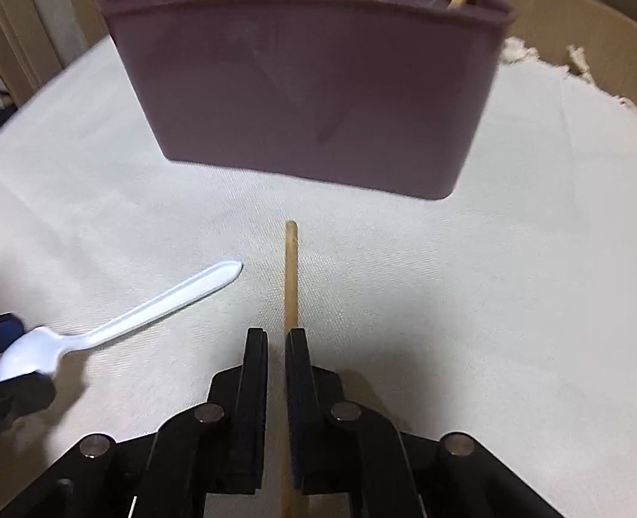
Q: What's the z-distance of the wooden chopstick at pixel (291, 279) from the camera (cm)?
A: I'd estimate 16.7 cm.
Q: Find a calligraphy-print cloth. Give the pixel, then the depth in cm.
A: There isn't a calligraphy-print cloth in this view.
